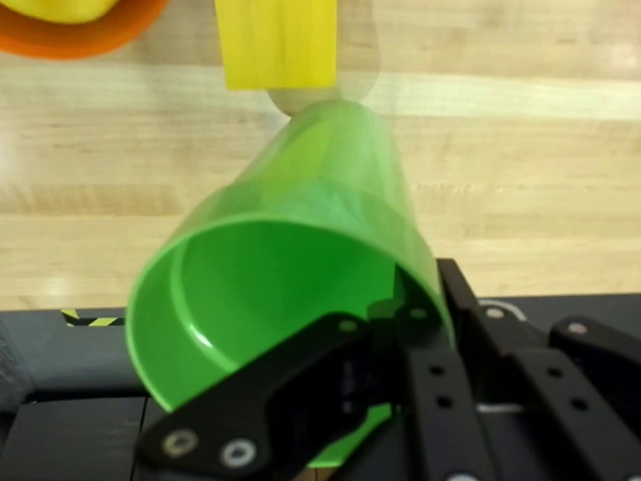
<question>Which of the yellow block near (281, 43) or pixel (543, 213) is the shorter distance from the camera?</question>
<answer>yellow block near (281, 43)</answer>
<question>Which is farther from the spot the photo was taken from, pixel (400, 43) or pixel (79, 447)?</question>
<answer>pixel (79, 447)</answer>
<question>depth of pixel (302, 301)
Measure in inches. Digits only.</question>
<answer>8.4</answer>
